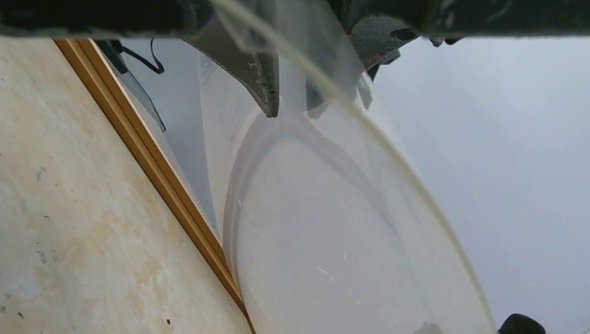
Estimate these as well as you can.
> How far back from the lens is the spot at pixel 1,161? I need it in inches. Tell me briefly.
Somewhere near 4.5 inches.
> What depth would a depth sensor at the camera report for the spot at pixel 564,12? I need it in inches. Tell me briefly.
1.3 inches or so.
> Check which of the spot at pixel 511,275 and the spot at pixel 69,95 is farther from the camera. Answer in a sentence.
That would be the spot at pixel 511,275.
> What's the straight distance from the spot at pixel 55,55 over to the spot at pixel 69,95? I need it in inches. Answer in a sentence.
I get 1.5 inches.
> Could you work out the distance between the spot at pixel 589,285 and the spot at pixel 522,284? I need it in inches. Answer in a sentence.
I'd say 4.9 inches.
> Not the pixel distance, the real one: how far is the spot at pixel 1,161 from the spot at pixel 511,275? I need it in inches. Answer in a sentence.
It comes to 31.9 inches.
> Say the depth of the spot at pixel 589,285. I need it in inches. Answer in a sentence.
The depth is 28.4 inches.
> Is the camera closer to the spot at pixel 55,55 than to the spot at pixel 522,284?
yep
